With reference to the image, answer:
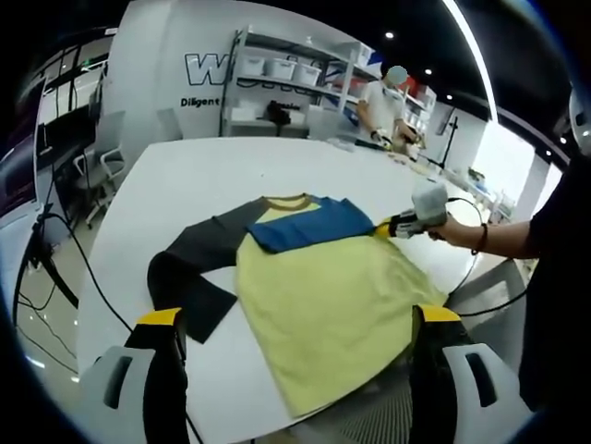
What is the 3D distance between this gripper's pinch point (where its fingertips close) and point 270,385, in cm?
14.2

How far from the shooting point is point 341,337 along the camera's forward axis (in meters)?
0.23

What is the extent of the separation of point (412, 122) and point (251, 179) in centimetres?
452.2

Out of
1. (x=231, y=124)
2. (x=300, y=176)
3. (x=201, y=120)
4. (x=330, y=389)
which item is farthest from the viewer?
(x=201, y=120)

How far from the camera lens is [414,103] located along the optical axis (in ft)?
10.62

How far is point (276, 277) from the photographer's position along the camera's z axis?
0.973 feet

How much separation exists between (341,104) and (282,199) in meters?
2.46

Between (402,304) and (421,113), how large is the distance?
5291 mm

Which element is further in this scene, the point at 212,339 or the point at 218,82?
the point at 218,82

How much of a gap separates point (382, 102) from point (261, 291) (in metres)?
1.81

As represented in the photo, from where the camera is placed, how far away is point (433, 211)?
0.31 metres

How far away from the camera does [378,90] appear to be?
1.36 meters

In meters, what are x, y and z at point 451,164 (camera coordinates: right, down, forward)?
(4.252, -1.625, 4.122)

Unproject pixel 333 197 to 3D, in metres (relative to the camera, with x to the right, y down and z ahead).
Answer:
(0.101, -0.073, 0.574)

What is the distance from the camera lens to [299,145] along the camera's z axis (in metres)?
1.07

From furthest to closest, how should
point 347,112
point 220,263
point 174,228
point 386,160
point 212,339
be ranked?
point 347,112, point 386,160, point 174,228, point 220,263, point 212,339

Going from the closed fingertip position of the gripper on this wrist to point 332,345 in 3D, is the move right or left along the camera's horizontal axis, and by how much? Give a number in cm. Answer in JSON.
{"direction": "right", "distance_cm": 4.6}

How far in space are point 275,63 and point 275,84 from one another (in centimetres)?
72.9

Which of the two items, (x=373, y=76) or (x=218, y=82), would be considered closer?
(x=218, y=82)

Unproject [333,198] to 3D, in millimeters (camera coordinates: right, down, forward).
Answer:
(100, -69, 569)

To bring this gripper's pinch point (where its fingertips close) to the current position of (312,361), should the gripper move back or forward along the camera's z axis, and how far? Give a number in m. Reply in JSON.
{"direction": "forward", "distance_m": 0.072}

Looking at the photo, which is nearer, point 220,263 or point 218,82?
point 220,263

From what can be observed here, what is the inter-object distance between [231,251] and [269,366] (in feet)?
0.66

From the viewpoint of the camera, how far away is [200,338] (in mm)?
190

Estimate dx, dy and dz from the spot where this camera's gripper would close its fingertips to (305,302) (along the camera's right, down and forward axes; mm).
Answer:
(10, 66, 146)

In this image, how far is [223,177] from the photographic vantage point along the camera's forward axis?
1.822 ft

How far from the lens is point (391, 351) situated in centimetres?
21.5
